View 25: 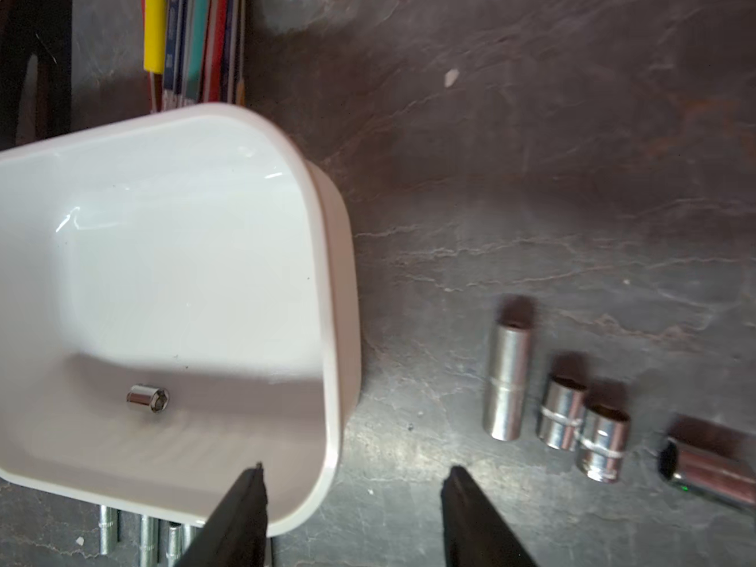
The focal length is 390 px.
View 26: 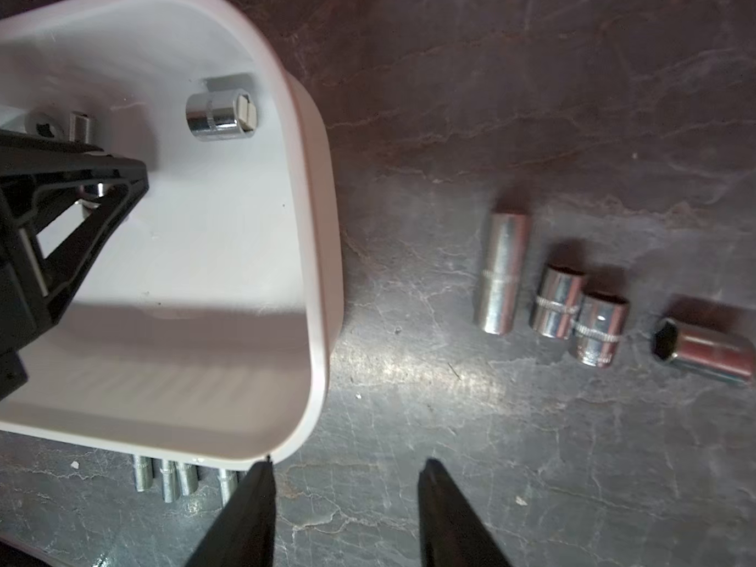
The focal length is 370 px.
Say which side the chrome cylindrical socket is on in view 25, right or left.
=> Right.
